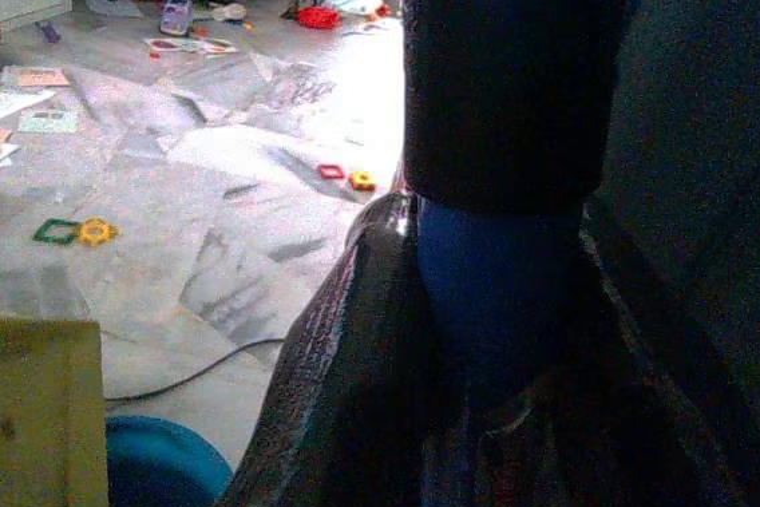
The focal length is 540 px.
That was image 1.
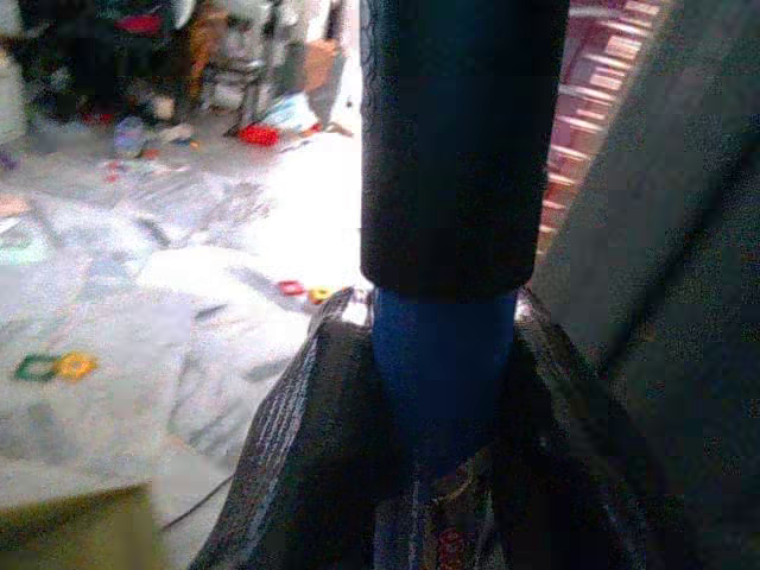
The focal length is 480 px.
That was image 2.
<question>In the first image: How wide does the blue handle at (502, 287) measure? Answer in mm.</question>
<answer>Around 16 millimetres across.</answer>
